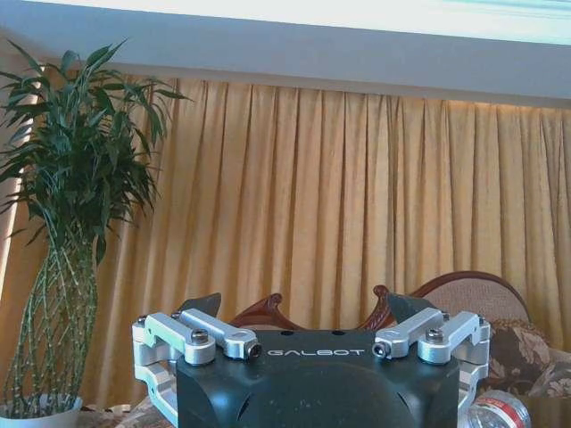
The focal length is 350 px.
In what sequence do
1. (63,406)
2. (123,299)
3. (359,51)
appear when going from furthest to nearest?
(123,299), (359,51), (63,406)

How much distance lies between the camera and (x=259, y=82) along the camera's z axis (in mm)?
2519

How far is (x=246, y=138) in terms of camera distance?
2498mm

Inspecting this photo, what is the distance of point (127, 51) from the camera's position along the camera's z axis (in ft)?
6.970

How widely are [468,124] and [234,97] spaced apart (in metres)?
1.746

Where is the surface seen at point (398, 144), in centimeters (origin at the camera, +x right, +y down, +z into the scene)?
(81.0, -54.1, 254.8)

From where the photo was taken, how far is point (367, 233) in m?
2.404

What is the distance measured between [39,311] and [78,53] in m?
1.514

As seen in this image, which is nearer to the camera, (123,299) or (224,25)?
(224,25)

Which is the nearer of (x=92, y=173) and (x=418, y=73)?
(x=92, y=173)

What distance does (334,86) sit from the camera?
8.224 ft

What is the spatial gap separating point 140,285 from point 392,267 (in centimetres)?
169.0

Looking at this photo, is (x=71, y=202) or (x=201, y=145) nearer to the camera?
(x=71, y=202)

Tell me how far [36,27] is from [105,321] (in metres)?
1.770

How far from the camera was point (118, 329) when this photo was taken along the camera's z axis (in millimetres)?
2238

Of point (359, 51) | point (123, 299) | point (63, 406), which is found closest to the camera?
point (63, 406)

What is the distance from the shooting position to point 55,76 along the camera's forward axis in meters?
2.285

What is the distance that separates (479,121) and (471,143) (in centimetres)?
19.2

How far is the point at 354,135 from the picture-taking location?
251.4 cm

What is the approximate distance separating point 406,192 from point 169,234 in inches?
65.95

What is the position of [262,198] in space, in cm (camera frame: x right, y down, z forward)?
(-16.6, -13.8, 243.5)

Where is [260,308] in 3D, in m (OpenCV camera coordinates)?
(-0.136, 0.458, 1.794)

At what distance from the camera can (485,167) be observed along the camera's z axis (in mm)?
2551
